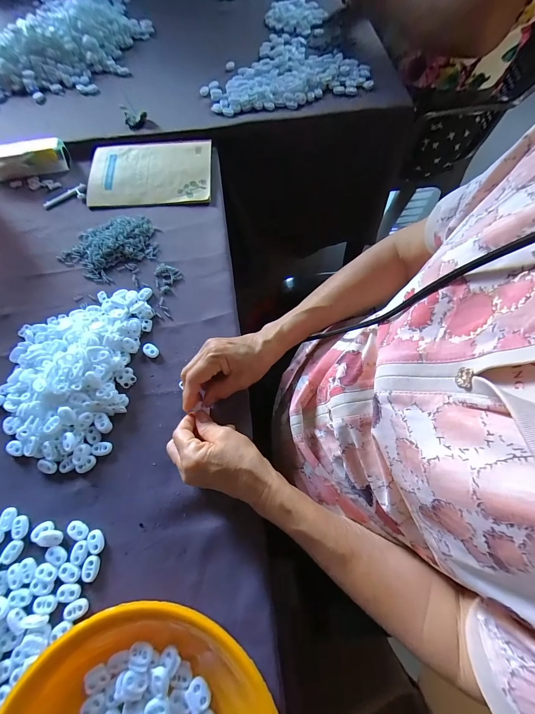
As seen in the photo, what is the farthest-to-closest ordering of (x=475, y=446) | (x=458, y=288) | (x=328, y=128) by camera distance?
(x=328, y=128) → (x=458, y=288) → (x=475, y=446)

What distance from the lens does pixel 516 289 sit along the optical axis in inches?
6.34

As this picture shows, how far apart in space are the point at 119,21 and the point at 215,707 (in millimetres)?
1198

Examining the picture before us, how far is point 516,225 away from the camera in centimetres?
16.8

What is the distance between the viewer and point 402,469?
197 millimetres

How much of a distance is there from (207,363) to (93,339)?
16.9cm

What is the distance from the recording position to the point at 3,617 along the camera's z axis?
271mm

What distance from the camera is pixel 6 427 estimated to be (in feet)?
1.114

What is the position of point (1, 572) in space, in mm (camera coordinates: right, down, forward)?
(-273, 221, 287)

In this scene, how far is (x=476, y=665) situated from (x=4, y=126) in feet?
3.332

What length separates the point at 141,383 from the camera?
0.359 m

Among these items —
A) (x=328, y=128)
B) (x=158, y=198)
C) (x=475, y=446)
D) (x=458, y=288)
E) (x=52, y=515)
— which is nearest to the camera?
(x=475, y=446)

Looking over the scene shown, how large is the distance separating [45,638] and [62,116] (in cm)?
84.2

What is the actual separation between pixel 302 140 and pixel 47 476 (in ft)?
2.232

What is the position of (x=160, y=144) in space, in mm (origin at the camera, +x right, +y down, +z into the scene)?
(-196, -390, 514)

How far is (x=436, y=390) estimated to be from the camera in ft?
0.611

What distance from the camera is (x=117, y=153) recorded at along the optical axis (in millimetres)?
512

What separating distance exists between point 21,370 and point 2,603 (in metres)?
0.244

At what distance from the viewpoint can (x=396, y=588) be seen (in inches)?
9.23

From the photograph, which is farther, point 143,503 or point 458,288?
point 143,503

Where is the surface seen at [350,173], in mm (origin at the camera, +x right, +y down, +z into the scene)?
(182, -403, 615)

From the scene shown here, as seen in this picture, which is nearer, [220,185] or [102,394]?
[102,394]

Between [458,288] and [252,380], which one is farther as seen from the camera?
[252,380]
